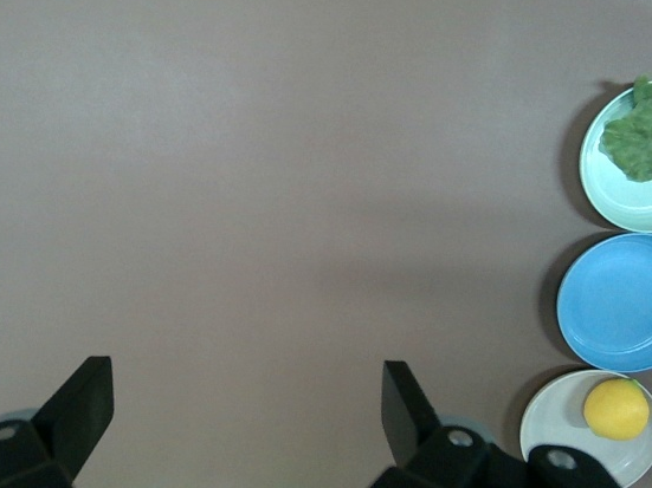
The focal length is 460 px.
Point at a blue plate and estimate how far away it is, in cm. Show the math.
Position in the image: (606, 290)
Endpoints: (604, 240), (604, 369)
Span in pixels = 369 - 240 = 129 px
Real span ≈ 18.1 cm
Depth = focal length · real span / span in pixels = 460 · 18.1 / 129 = 64.5 cm
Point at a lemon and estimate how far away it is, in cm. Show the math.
Position in the image: (617, 408)
Endpoints: (616, 378), (616, 440)
Span in pixels = 440 - 378 = 62 px
Real span ≈ 8.0 cm
Depth = focal length · real span / span in pixels = 460 · 8.0 / 62 = 59.4 cm
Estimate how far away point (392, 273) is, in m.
0.64
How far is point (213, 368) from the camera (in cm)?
66.0
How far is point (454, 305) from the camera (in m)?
0.64
